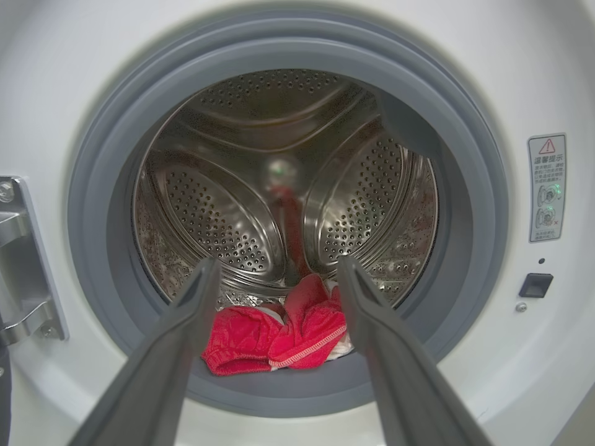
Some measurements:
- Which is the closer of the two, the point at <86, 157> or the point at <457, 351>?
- The point at <86, 157>
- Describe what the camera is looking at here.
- The camera faces the open front of a white appliance with a round grey rubber seal and a shiny metal drum inside. A red piece of fabric with some white parts lies at the bottom of the opening. Two dark gripper fingers reach in from the lower edge of the view.
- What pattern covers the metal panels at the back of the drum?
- Rows of small round holes
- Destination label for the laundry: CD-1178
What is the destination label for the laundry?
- CD-1178
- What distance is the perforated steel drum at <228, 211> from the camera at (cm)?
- 56.7 cm
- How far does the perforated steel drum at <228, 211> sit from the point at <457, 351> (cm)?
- 42.2 cm
